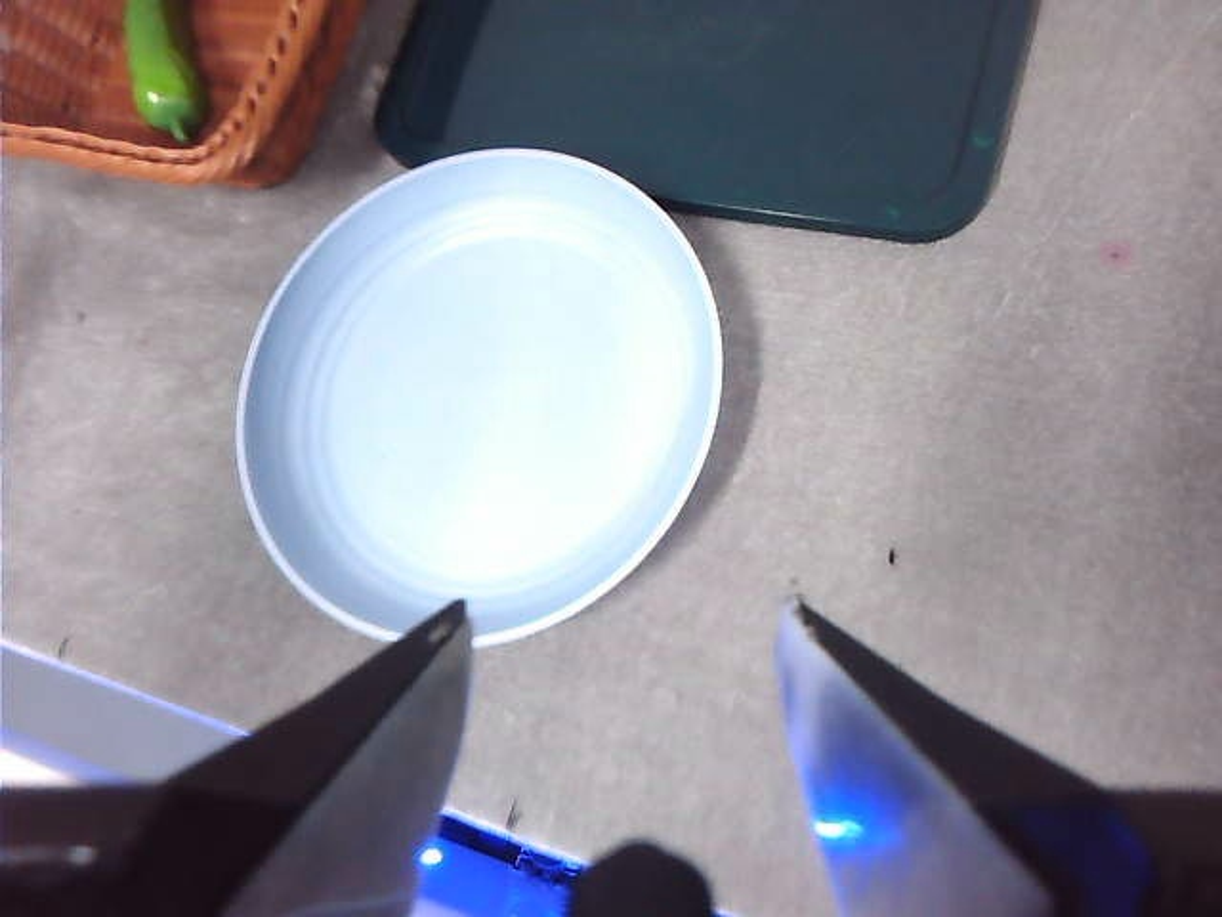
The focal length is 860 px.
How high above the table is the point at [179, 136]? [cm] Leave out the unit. 1.6
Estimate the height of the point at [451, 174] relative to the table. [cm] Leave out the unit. 1.9
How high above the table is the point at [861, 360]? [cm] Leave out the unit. 0.0
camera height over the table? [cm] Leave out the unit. 31.0
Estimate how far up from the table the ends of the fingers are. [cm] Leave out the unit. 17.8
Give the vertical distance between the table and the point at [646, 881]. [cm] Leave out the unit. 22.2
